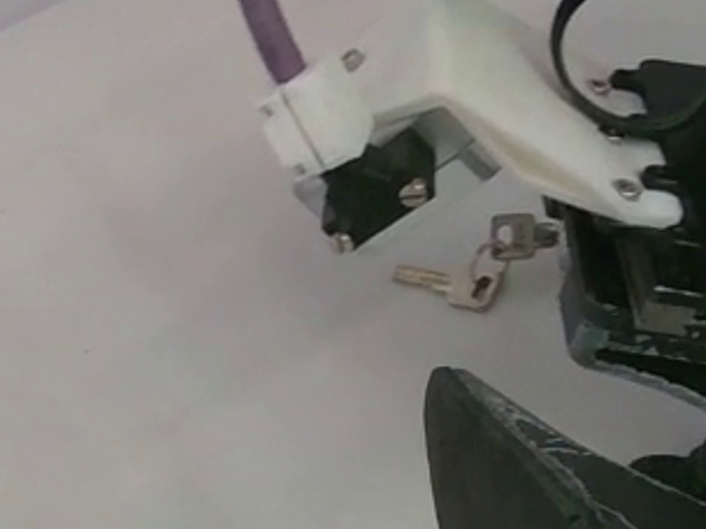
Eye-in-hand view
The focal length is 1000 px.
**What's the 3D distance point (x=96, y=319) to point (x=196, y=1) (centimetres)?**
25.0 centimetres

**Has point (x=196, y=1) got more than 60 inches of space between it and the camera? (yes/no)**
no

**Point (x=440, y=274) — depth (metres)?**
0.377 metres

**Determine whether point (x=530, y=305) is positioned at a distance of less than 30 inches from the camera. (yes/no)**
yes

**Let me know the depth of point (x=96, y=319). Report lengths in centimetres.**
39.2 centimetres

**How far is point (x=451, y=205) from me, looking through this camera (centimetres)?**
40.8 centimetres

